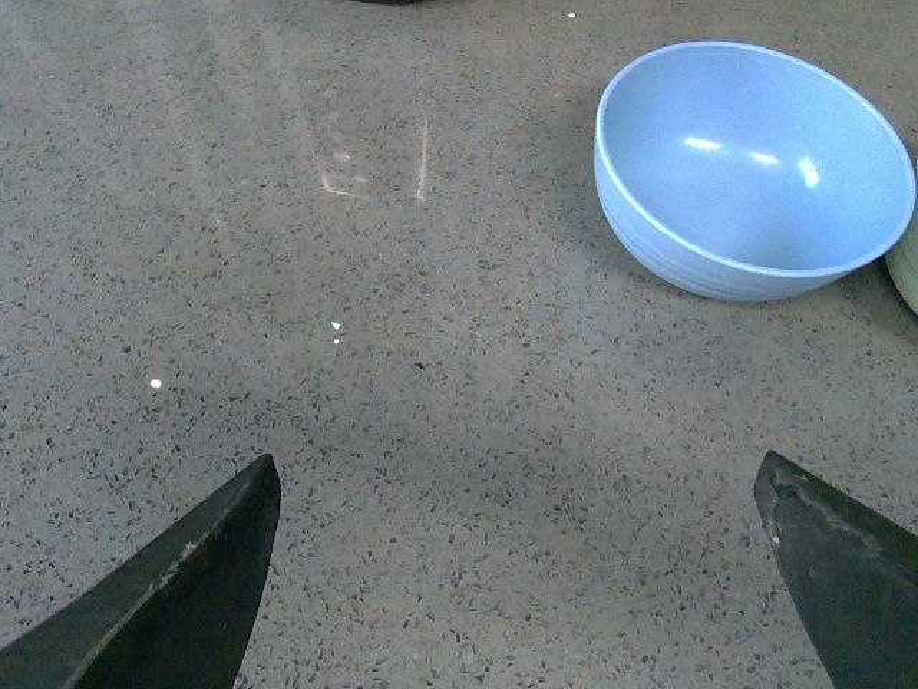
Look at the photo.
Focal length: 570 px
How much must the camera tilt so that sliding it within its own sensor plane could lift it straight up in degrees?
Approx. 61 degrees

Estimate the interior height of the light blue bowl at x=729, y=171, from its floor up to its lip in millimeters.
Approx. 51 mm

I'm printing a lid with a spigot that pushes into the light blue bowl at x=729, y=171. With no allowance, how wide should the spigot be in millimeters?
Approx. 129 mm

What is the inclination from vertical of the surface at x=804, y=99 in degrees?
Approx. 31 degrees

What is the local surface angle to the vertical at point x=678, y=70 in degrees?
Approx. 23 degrees

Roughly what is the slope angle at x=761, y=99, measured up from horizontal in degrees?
Approx. 62 degrees

